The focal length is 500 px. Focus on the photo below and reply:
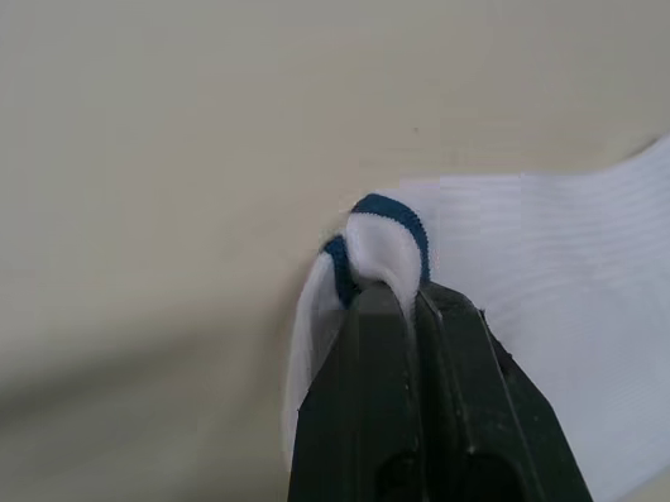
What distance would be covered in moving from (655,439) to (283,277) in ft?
0.305

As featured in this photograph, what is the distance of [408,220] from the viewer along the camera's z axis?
0.107m

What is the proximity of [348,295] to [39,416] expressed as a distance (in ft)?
0.189

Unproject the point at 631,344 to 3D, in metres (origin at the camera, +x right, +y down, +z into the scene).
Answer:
(0.072, 0.023, 0.118)

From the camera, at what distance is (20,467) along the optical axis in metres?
0.083

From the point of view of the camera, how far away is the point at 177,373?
97 mm

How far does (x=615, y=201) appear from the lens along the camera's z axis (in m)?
0.138

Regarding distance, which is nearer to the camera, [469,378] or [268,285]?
[469,378]

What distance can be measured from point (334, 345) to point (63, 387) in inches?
2.01

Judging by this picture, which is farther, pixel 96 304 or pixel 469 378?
pixel 96 304

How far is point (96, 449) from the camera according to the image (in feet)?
0.287

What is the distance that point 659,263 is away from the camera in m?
0.133

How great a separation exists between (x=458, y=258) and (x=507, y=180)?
3.2cm

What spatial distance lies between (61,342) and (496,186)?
3.96 inches

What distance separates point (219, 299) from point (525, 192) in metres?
0.080

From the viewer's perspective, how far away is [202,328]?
102mm

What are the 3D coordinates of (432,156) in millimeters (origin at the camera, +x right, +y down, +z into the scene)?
(28, -27, 141)

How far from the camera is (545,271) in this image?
116 millimetres

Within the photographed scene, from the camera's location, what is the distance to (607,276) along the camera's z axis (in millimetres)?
123

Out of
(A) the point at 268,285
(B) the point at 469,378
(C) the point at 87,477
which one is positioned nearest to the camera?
(B) the point at 469,378

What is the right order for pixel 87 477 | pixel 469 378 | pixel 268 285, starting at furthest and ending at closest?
pixel 268 285 → pixel 87 477 → pixel 469 378

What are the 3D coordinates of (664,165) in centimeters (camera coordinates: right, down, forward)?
(10.3, -2.7, 15.1)
